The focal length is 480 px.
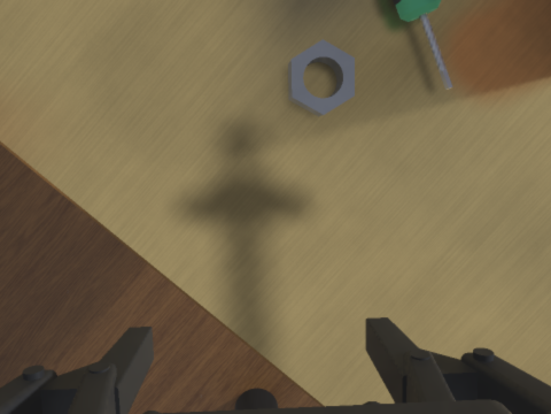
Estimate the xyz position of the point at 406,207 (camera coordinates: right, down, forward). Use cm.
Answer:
(7.4, 0.0, 27.4)

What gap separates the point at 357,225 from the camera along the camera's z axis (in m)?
0.273

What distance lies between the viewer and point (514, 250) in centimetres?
28.2

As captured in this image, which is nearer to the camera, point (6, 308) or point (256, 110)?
point (256, 110)

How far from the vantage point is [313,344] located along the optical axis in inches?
11.06

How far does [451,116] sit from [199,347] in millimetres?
821

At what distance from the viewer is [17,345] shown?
3.115 feet

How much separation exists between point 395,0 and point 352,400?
0.730 ft

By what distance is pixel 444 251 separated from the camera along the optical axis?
279mm

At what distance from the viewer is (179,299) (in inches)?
37.79

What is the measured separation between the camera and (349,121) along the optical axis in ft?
0.870

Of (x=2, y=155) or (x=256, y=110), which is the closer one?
(x=256, y=110)

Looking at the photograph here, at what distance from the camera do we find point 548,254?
0.284m

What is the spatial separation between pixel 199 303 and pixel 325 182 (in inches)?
3.86

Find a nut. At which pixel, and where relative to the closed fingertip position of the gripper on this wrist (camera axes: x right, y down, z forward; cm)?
(340, 69), offset (3.8, -11.0, 10.0)

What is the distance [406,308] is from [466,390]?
174mm

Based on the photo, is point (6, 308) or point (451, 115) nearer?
point (451, 115)

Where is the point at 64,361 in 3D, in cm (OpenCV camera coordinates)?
(-42.1, 30.8, 96.0)
